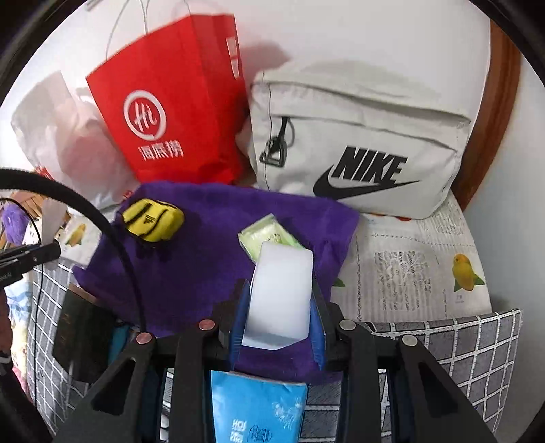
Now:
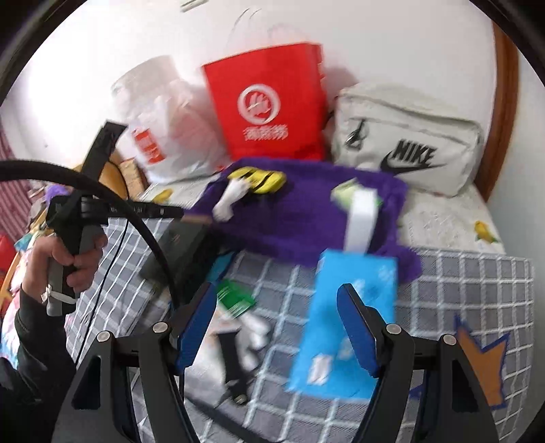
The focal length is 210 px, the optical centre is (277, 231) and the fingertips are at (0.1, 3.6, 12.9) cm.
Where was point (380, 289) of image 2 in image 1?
[273, 432]
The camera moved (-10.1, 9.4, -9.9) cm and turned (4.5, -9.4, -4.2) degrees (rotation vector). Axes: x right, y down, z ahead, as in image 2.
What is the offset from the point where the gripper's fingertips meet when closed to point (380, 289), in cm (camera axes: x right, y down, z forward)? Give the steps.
Match in image 1: (273, 432)
Lens distortion: too large to triangulate
Depth ~ 18.6 cm
Right of the camera ~ 10.3 cm
Down from the camera ~ 5.7 cm
From the fingertips = (right, down, depth) - fingertips = (10.3, 5.7, 18.6) - (0.1, 3.6, 12.9) = (10.2, 2.1, 5.7) cm
Would closing now pinch that exact spot? no
